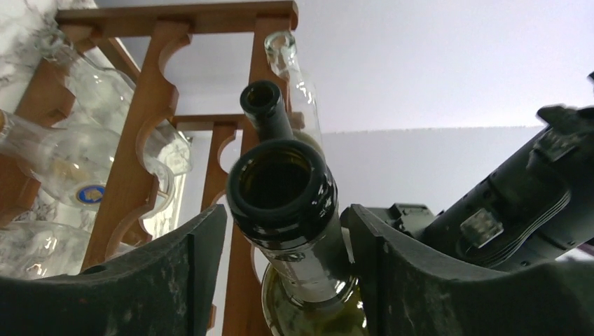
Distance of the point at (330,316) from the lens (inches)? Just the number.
5.7
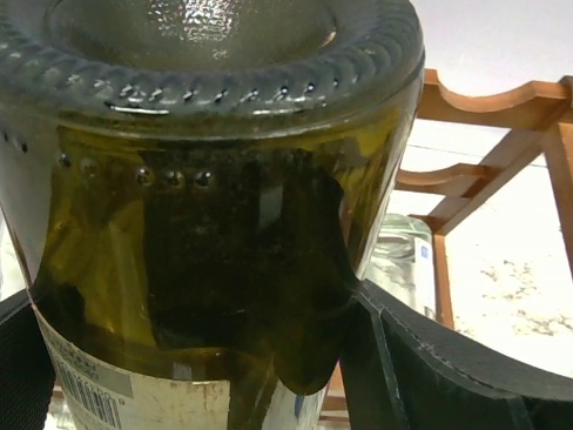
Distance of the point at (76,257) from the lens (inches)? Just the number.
2.8
